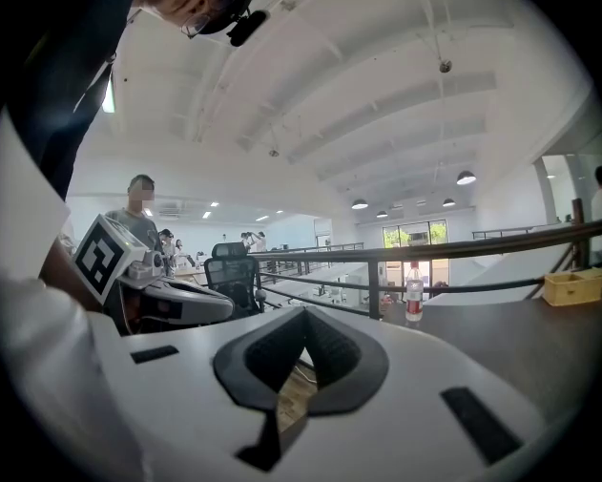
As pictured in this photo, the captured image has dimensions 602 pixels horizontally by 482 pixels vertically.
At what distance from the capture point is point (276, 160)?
12.456ft

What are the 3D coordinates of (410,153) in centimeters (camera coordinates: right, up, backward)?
(325.1, 261.2, -320.3)

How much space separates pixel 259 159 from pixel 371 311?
399.8cm

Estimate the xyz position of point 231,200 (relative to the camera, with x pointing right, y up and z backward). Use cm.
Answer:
(-157.2, 89.5, -300.3)

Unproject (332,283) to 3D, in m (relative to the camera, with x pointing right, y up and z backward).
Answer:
(0.229, -0.315, -1.015)

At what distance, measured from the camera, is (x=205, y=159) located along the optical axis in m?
2.511

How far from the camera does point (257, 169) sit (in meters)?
3.407

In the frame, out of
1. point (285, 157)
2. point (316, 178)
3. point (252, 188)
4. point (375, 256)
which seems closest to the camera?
point (375, 256)

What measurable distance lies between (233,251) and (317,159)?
4003 millimetres

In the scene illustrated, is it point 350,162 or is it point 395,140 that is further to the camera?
point 350,162

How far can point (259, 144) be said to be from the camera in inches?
119.64

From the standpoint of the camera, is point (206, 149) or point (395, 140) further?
point (395, 140)

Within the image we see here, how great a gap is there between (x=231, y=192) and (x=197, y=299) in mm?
3425

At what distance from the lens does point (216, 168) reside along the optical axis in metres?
2.696

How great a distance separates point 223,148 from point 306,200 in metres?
2.887

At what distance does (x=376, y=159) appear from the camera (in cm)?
367.9

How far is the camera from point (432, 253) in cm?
56.2

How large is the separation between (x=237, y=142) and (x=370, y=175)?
14.569 feet

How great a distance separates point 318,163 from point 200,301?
4991 millimetres

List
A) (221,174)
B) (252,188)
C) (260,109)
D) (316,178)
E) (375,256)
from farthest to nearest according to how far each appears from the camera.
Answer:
(316,178), (252,188), (221,174), (260,109), (375,256)

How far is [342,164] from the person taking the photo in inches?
171.60

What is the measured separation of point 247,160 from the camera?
3.204 meters

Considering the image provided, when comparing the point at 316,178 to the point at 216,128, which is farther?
the point at 316,178
